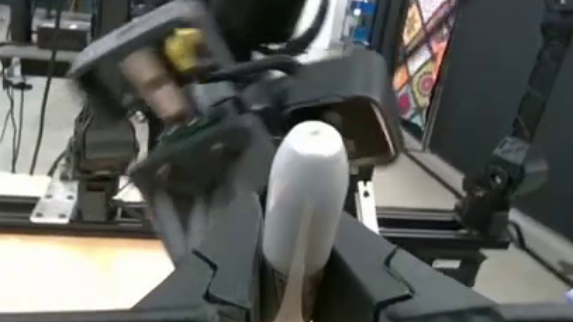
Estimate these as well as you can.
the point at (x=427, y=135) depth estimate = 3.86m.
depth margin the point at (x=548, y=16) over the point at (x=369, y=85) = 0.40m.
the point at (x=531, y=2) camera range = 2.92m.
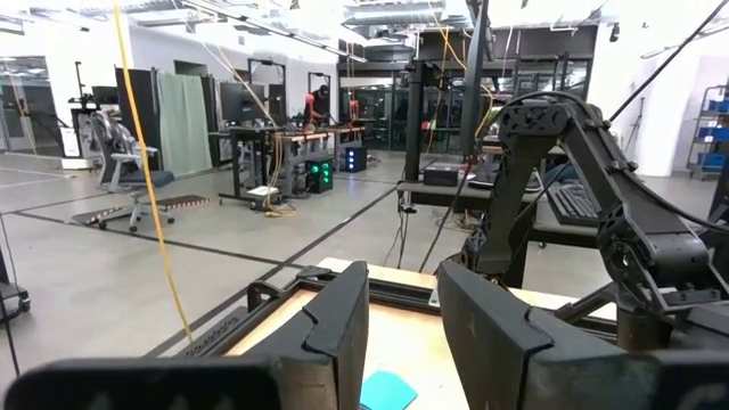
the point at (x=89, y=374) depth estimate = 0.03m.
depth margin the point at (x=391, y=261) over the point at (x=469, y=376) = 2.93m.
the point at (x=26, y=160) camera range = 5.19m.
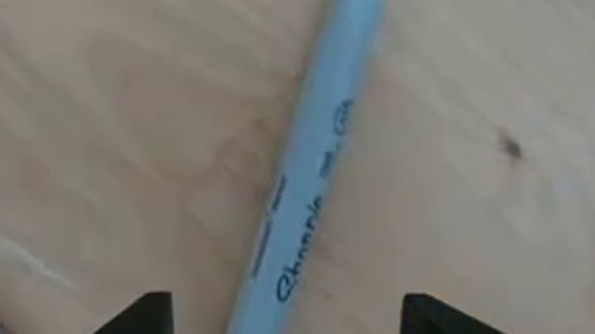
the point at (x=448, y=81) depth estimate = 0.15m.
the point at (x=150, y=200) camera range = 0.15m.
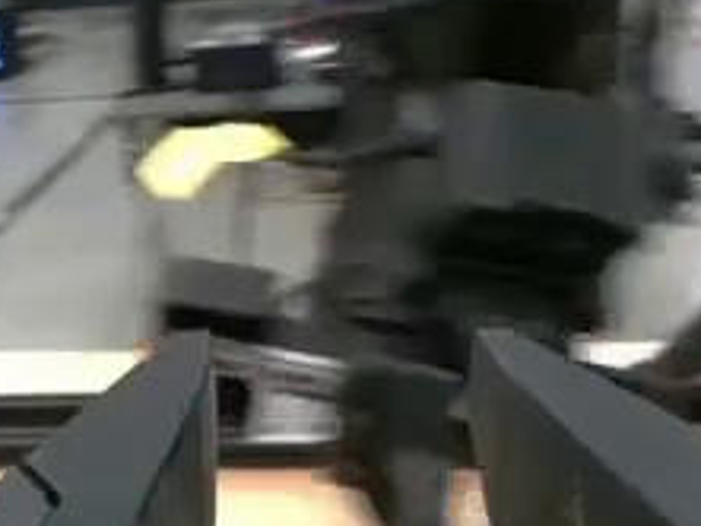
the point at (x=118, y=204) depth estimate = 3.88m.
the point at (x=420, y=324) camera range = 0.28m.
